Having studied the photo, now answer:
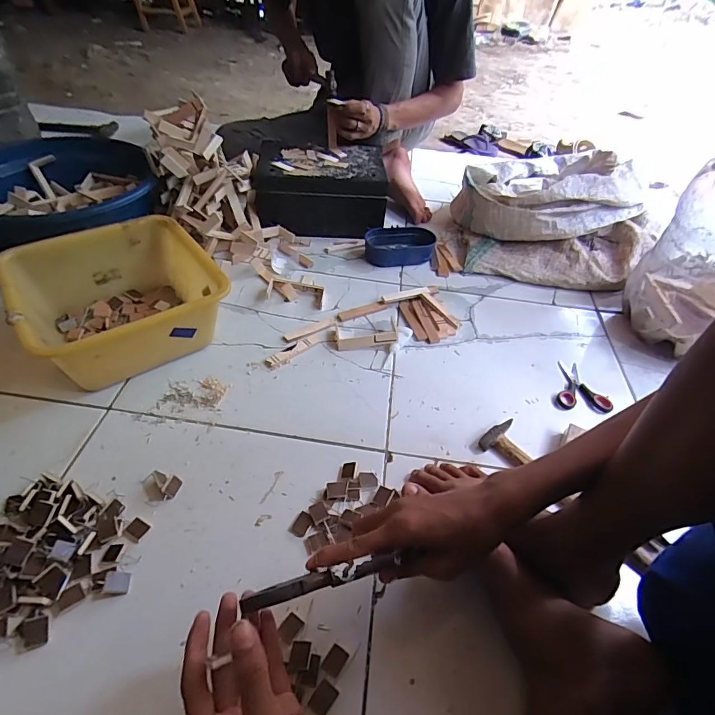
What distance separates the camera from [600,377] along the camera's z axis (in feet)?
2.422

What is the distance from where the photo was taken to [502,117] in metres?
1.888

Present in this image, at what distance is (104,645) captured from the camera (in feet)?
1.373

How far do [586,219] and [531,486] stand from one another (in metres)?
0.743

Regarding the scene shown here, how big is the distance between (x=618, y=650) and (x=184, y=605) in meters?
0.422

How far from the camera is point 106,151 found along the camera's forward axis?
2.978ft

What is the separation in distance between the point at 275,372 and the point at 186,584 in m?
0.314

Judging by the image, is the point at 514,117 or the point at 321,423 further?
the point at 514,117

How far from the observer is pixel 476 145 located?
1.658 meters

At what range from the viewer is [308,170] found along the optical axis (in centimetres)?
90.6

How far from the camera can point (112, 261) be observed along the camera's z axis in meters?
0.736

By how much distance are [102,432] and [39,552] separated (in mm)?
165

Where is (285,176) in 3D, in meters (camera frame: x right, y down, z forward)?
(-0.146, -0.366, 0.876)

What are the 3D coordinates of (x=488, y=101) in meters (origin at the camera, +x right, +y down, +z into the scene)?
(0.624, -1.223, 2.064)

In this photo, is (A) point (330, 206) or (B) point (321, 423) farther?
(A) point (330, 206)

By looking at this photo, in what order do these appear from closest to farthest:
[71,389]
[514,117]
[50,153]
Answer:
[71,389]
[50,153]
[514,117]

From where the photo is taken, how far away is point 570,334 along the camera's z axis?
811mm

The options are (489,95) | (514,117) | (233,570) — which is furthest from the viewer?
(489,95)

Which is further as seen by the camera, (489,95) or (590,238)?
(489,95)

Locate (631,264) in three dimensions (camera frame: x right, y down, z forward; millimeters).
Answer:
(557, -190, 879)

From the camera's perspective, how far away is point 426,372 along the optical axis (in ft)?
2.356

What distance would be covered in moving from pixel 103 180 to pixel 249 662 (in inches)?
35.63

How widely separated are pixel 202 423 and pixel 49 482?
0.602ft
